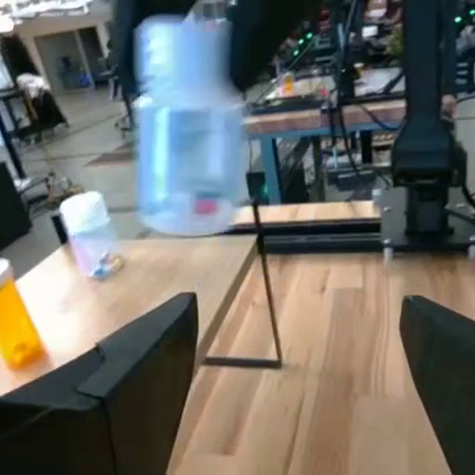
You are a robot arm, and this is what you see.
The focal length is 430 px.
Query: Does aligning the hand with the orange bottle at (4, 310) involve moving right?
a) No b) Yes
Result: a
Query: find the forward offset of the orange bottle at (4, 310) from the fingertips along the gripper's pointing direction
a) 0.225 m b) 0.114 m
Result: b
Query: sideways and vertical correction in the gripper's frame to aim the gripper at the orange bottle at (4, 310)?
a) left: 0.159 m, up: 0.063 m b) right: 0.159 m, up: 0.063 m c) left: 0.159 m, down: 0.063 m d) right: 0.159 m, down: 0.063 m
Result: c
